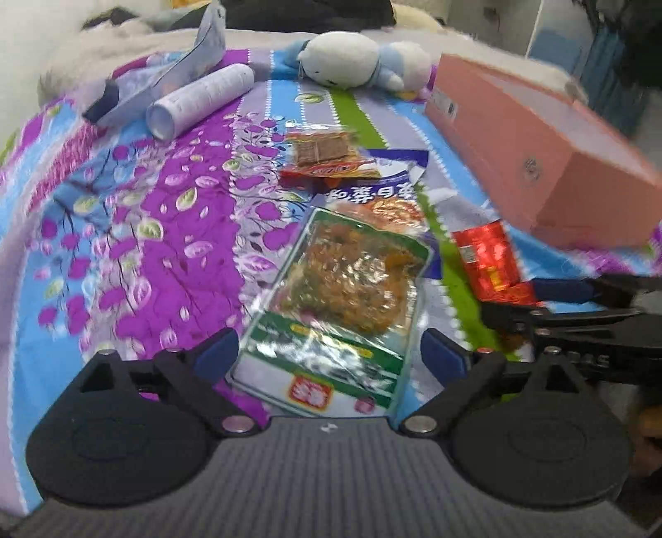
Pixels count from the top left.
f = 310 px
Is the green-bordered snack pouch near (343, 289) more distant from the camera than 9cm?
Yes

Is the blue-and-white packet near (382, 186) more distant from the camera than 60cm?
No

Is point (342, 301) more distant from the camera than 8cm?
Yes

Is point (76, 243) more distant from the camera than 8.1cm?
Yes

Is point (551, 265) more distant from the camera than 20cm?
Yes

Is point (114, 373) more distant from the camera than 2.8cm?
Yes

